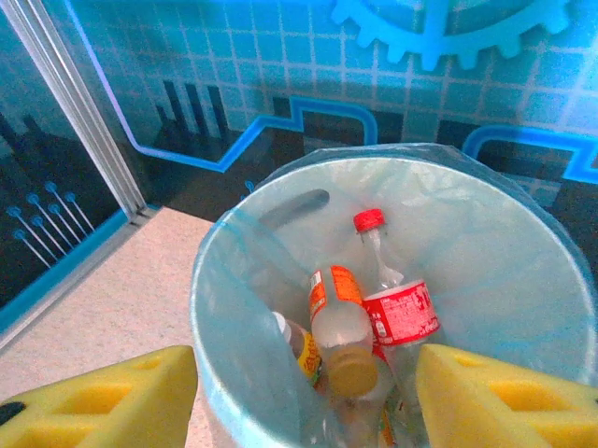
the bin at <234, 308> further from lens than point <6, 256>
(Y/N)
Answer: N
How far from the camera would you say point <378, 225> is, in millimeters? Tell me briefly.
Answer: The estimated depth of point <378, 225> from the camera is 367 mm.
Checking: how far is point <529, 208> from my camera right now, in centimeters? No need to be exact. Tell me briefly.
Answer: The camera is separated from point <529, 208> by 27 cm.
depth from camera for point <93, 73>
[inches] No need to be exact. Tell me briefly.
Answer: From the lens, point <93, 73> is about 24 in away.
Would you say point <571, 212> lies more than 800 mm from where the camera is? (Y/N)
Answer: N
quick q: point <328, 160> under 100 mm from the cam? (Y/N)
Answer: N
